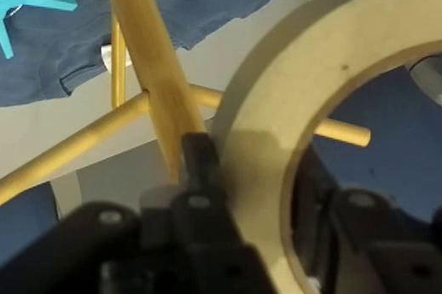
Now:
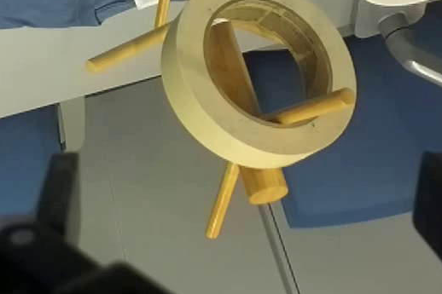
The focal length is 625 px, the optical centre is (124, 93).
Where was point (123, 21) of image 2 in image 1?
[94, 89]
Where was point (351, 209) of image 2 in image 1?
hidden
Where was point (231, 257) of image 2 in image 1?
out of view
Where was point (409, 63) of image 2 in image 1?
out of view
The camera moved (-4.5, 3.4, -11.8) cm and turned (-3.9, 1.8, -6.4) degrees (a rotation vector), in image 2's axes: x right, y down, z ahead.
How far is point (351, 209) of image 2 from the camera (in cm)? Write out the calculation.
Match in image 1: hidden, so can't triangulate
Estimated depth ≈ 111.7 cm
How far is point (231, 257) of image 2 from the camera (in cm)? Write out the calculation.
Match in image 1: out of view, so can't triangulate
Estimated depth ≈ 138.5 cm
